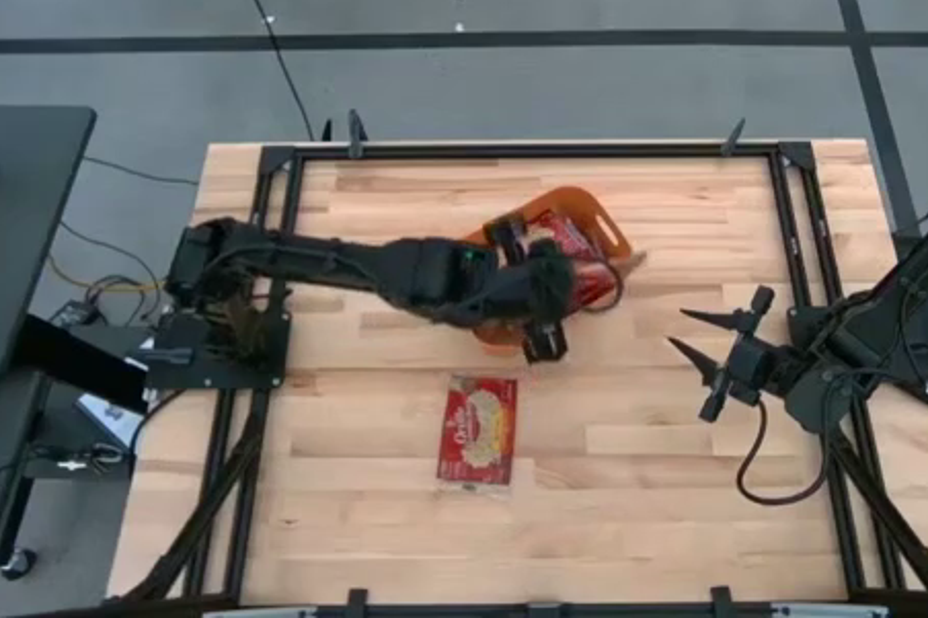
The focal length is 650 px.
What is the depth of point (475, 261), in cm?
67.1
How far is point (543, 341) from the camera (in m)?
0.770
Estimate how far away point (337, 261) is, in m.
0.642
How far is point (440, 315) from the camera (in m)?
0.651
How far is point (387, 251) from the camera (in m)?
0.649
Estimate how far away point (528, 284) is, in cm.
63.5
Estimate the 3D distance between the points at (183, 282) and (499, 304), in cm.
32.4
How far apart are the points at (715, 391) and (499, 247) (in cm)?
32.8
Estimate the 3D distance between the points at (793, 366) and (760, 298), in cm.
8.9
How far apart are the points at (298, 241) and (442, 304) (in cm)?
15.5
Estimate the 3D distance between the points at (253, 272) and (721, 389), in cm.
56.4
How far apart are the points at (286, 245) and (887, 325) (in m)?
0.662
